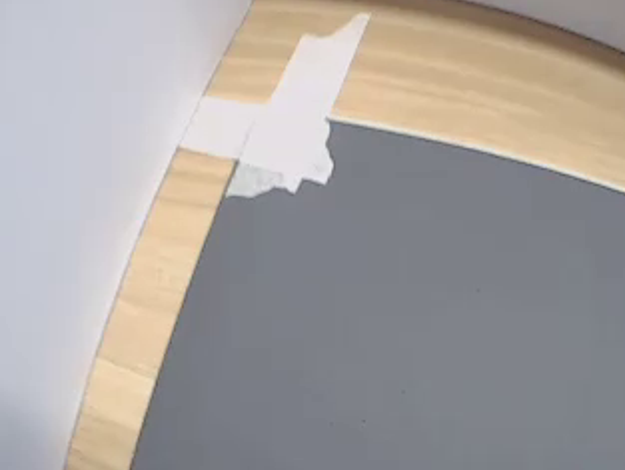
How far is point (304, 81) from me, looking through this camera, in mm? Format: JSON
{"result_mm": 266}
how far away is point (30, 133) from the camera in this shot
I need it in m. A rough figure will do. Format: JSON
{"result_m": 0.16}
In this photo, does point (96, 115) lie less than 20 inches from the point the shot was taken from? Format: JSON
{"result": true}
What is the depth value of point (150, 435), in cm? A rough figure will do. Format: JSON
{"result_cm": 21}
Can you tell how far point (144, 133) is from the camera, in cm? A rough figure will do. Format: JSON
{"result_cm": 23}
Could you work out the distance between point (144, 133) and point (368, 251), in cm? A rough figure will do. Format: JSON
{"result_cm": 11}
